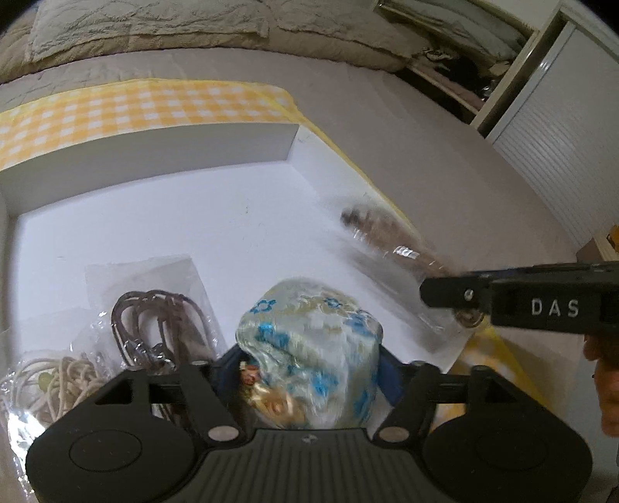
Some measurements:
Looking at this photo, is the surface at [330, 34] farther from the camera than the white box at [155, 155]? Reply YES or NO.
YES
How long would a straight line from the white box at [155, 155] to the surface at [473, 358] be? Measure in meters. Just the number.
0.349
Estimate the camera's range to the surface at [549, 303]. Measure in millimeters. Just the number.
89
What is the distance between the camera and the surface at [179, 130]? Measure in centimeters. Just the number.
21.0
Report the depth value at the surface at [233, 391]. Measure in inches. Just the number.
4.5
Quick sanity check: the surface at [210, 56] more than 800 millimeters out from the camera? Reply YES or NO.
NO
